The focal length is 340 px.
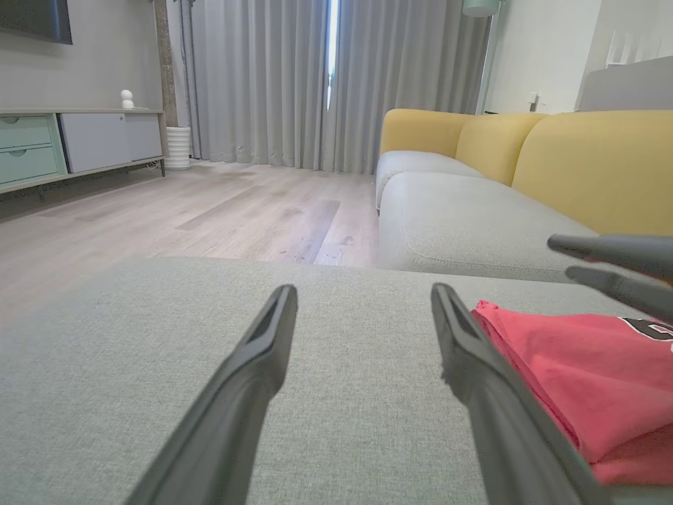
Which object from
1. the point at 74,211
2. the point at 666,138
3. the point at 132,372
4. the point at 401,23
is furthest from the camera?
the point at 401,23

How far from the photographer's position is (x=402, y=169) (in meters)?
1.726

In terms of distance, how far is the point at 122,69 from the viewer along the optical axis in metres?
2.721

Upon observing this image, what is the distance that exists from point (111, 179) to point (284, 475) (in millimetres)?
2999

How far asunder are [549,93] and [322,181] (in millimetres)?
1822

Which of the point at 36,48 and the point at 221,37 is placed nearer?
the point at 36,48

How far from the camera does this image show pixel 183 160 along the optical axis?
10.281 ft

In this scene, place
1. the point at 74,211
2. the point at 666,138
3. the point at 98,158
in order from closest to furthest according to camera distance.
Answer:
the point at 666,138 → the point at 74,211 → the point at 98,158

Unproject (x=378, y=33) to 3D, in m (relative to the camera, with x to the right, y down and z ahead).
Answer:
(0.403, -2.073, 3.262)

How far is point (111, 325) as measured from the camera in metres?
0.326

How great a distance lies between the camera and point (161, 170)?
9.316 ft

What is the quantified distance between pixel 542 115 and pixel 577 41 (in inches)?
20.21

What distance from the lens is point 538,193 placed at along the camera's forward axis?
1.289m

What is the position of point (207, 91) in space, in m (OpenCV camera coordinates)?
(-1.304, -1.639, 3.622)

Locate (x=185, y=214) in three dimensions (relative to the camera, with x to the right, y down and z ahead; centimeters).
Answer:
(-81.8, -20.3, 192.9)

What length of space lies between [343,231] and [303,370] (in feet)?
5.134

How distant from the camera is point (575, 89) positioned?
1.627 meters

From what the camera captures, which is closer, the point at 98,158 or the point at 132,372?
the point at 132,372

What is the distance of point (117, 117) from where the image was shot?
226.2 cm

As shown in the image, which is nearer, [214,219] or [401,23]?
[214,219]

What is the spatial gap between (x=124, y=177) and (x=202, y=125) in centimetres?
130.4

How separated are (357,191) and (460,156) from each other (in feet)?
2.756

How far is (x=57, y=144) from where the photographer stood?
185.3 cm
